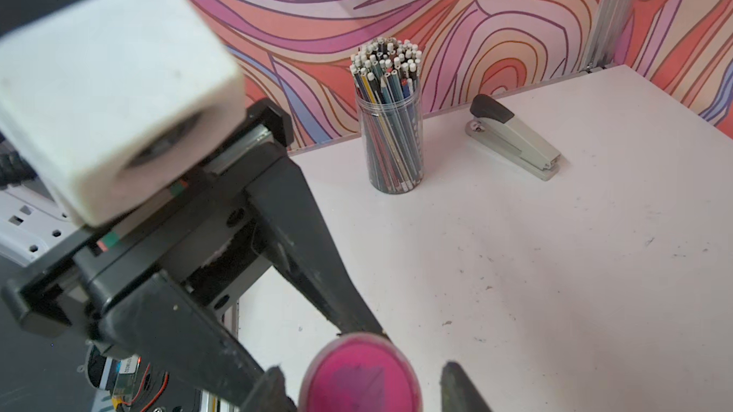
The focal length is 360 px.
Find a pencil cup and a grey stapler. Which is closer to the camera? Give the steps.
Pencil cup: at (389, 135), depth ≈ 46.6 cm
Grey stapler: at (513, 138), depth ≈ 52.1 cm
Comparison: 46.6 < 52.1
Closer to the camera: pencil cup
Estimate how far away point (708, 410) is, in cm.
31.6
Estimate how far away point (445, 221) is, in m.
0.487
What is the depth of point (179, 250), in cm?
11.9
